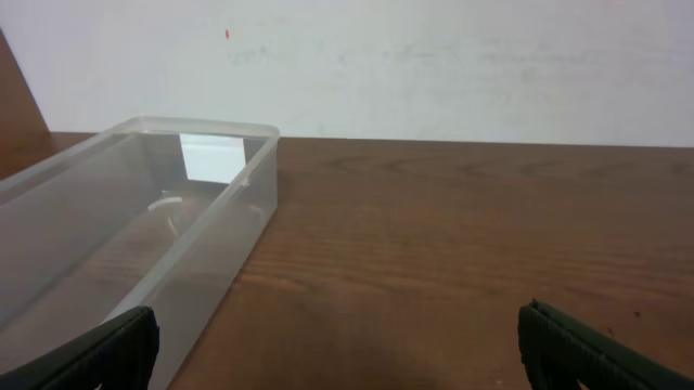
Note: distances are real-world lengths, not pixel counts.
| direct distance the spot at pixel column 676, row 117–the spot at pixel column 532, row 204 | 0.360 m |
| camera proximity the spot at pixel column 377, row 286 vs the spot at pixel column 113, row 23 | The spot at pixel column 377, row 286 |
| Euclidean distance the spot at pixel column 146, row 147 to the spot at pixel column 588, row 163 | 0.629 m |
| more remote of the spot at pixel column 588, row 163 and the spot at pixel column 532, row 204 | The spot at pixel column 588, row 163 |
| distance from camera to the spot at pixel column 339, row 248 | 0.368 m |
